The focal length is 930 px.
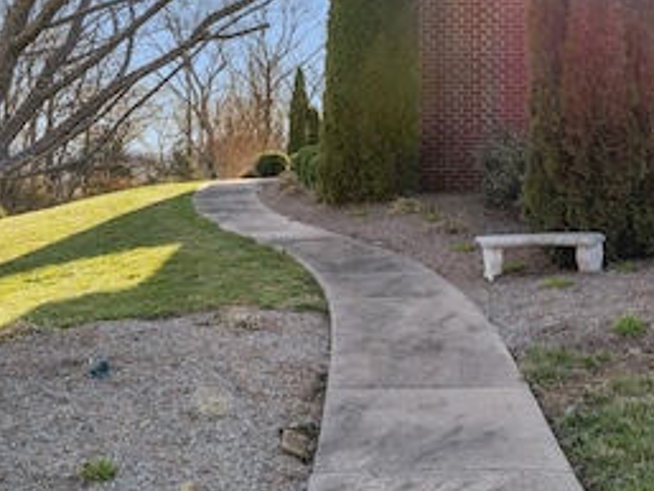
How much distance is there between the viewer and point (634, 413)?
4.21 meters

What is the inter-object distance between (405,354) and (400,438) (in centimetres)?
128

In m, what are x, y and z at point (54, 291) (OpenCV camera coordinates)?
(-2.42, 0.39, 8.46)

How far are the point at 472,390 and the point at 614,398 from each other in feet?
2.26

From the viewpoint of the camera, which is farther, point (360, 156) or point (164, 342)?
point (360, 156)

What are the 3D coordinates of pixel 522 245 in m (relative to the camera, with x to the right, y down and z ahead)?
(1.59, -0.01, 7.54)

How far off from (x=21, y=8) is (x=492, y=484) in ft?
9.03

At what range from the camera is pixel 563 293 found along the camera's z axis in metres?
6.42

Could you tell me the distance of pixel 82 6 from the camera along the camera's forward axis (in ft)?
13.4

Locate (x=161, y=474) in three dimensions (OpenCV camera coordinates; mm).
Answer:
(-640, 882, 3742)

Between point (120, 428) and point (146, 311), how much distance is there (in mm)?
2629

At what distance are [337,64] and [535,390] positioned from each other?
7509 millimetres

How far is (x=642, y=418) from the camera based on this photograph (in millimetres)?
4140

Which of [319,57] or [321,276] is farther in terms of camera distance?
[319,57]

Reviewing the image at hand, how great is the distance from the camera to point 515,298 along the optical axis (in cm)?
655

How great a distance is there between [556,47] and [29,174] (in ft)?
15.4

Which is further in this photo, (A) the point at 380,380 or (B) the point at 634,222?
(B) the point at 634,222

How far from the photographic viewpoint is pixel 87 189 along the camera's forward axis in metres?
28.6

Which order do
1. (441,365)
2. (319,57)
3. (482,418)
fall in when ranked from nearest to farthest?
1. (482,418)
2. (441,365)
3. (319,57)

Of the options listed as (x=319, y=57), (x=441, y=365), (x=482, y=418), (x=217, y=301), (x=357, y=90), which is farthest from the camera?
(x=319, y=57)

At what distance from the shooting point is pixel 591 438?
4042mm

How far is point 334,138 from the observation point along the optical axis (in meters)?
11.7

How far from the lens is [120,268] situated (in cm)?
938
